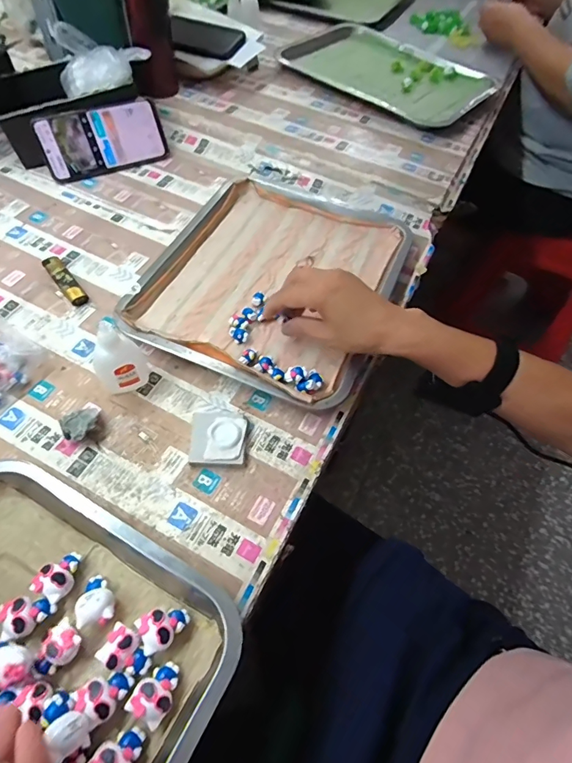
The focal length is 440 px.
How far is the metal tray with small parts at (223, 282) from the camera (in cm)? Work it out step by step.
Opposite edges: (121, 300), (350, 392)
Actual size across the view ≈ 29.2 cm
Size in pixels = sqrt((350 - 121)^2 + (392 - 300)^2) = 247 px
Distance = focal length * actual size / size in pixels = 440 * 29.2 / 247 = 52.0 cm
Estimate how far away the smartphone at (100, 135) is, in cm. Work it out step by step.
Opposite edges: (42, 154), (162, 127)
Actual size across the view ≈ 17.2 cm
Size in pixels = sqrt((162 - 42)^2 + (154 - 127)^2) = 123 px
Distance = focal length * actual size / size in pixels = 440 * 17.2 / 123 = 61.5 cm
